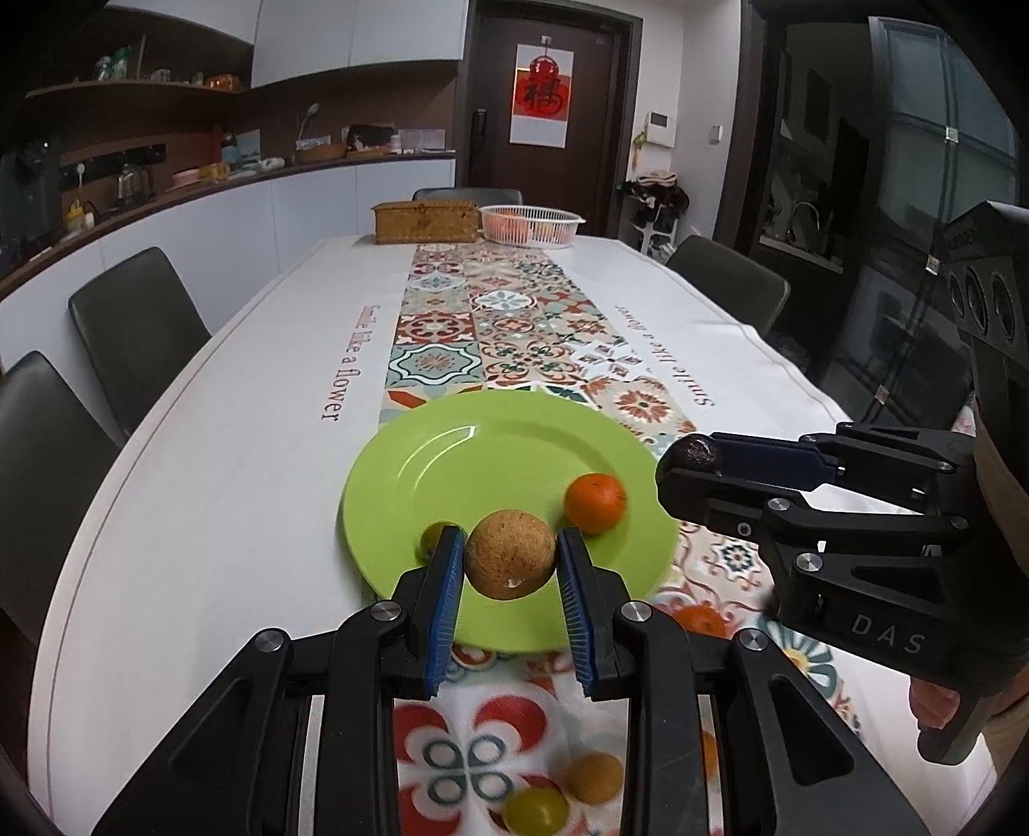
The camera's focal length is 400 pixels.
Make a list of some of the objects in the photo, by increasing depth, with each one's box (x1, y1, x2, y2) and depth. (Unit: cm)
green grape: [418, 521, 456, 563]; 20.9 cm
green plate: [340, 390, 677, 653]; 29.1 cm
dark gray chair: [667, 235, 790, 336]; 61.3 cm
brown wicker box: [374, 201, 479, 244]; 84.0 cm
white plastic basket: [480, 204, 585, 248]; 84.6 cm
dark gray chair: [412, 187, 524, 207]; 108.2 cm
white intercom: [646, 112, 675, 147]; 164.4 cm

